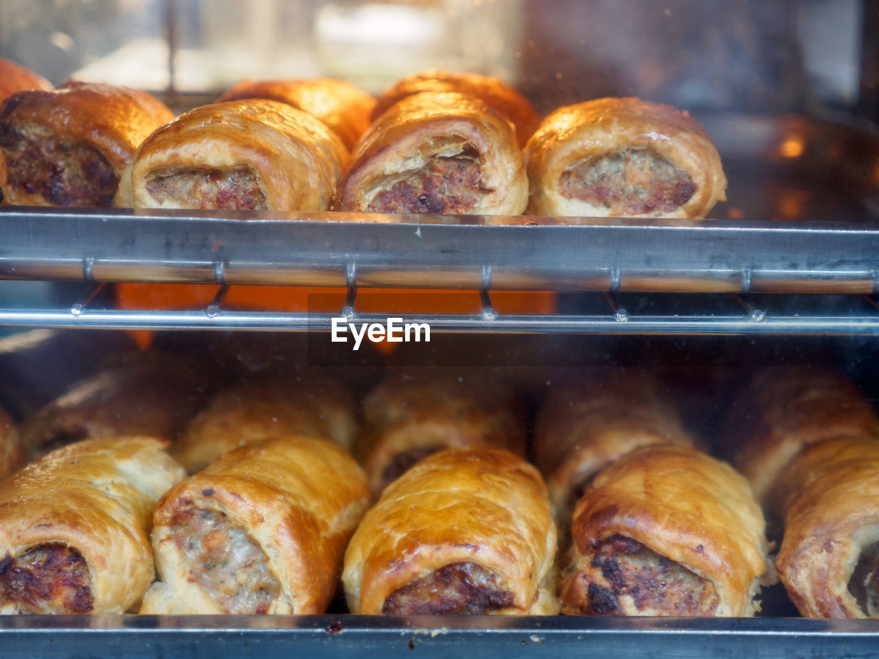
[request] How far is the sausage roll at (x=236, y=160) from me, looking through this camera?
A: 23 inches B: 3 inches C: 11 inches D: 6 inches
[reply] C
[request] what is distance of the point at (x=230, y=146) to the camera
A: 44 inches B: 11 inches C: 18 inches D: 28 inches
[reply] B
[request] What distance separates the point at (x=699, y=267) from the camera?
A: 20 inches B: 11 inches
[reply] B
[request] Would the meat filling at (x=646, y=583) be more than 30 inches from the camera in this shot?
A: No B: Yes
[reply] A
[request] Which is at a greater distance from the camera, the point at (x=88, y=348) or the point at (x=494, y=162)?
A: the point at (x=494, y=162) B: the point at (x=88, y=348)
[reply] B
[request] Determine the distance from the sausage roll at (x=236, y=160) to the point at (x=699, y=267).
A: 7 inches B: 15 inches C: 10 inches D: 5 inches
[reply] D
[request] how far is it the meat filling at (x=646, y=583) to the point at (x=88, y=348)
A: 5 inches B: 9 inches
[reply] B
